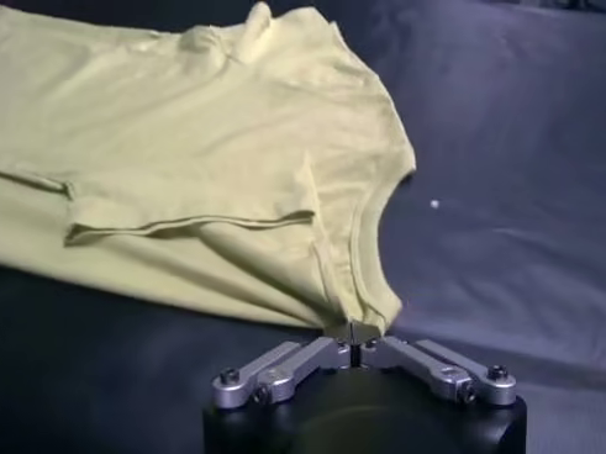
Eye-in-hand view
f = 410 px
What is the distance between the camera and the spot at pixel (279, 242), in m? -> 0.277 m.
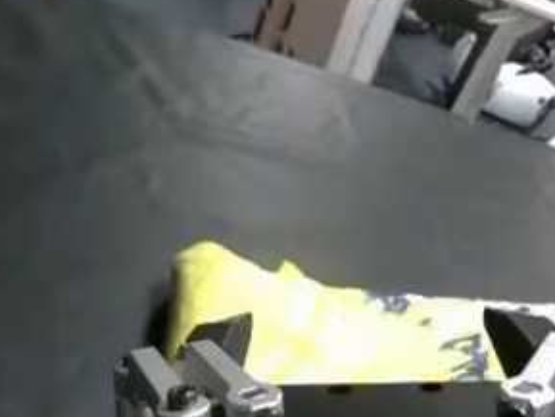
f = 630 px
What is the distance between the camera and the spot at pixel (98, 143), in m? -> 0.427 m.
